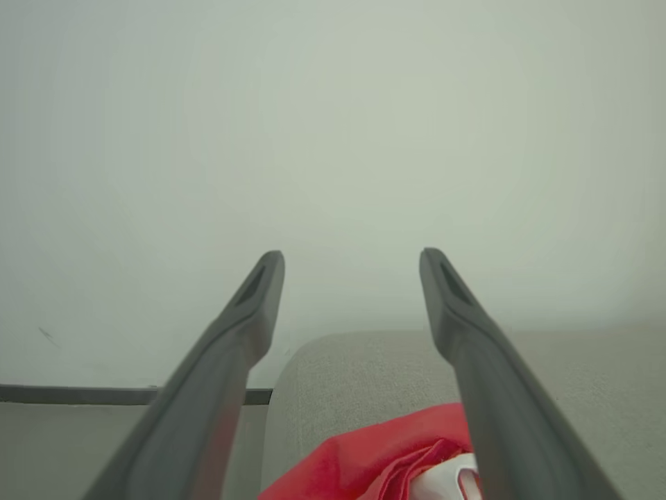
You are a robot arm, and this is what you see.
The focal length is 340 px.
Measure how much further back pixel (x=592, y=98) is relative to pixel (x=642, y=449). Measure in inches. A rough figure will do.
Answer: Looks like 10 inches.
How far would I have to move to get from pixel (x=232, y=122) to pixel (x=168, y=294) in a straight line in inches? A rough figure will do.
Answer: I get 15 inches.
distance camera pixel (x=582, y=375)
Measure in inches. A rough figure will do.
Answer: About 19 inches.
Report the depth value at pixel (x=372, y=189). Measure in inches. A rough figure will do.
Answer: It's 27 inches away.
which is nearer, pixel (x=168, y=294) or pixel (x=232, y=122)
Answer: I'd say pixel (x=232, y=122).
